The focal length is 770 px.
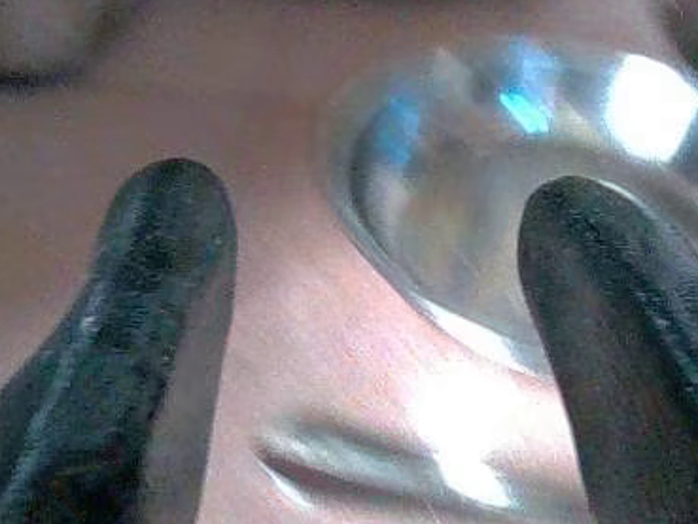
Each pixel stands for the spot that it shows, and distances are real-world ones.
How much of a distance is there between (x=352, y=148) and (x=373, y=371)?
85mm

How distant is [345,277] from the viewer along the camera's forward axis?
23.0 centimetres

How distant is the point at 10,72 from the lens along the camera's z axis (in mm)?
277

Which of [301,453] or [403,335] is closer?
[301,453]

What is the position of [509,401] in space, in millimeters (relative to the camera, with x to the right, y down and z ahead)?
(42, 37, 205)

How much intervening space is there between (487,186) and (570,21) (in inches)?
6.47

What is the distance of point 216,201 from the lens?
9.4 cm

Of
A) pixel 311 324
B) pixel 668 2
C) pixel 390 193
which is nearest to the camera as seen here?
pixel 311 324

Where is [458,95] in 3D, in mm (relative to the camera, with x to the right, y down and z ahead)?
(42, -63, 285)

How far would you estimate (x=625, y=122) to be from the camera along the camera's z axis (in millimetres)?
273

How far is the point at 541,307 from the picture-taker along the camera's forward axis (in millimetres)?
102

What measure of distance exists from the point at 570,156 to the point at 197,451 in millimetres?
226

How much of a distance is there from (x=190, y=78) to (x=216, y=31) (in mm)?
43

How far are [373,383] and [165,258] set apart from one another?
0.14 m

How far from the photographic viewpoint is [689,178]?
0.855ft

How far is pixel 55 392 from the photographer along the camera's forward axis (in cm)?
6.1

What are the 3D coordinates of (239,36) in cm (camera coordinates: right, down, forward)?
(-5.0, -10.3, 33.8)

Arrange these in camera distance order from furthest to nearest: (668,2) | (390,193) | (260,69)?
1. (668,2)
2. (260,69)
3. (390,193)

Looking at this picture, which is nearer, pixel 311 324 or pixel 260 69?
pixel 311 324

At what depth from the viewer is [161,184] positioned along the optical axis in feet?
0.30

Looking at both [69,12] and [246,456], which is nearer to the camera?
[246,456]

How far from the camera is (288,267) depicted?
0.758 feet

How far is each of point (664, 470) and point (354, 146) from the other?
0.659 feet
